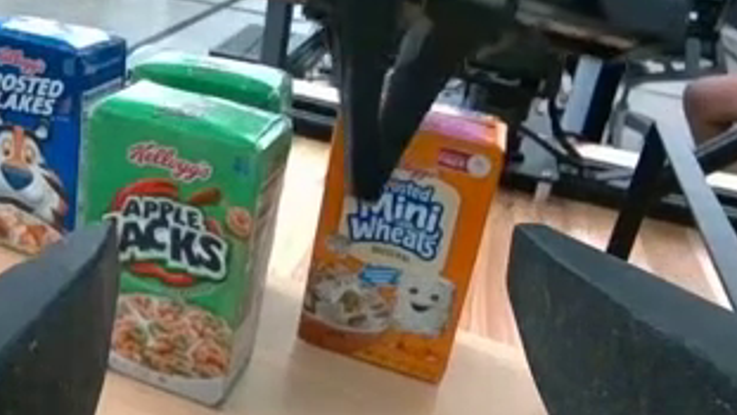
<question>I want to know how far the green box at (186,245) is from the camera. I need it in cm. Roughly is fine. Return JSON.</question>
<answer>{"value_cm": 32}</answer>
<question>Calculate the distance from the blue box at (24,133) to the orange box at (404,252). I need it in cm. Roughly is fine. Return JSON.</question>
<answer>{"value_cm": 20}</answer>
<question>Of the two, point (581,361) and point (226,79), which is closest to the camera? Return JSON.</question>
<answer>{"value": "point (581,361)"}</answer>
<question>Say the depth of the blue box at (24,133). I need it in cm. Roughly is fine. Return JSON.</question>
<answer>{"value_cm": 38}</answer>
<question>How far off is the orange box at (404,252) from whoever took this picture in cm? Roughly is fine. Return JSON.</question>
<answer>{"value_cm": 36}</answer>
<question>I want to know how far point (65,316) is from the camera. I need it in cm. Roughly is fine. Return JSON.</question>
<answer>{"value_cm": 8}</answer>
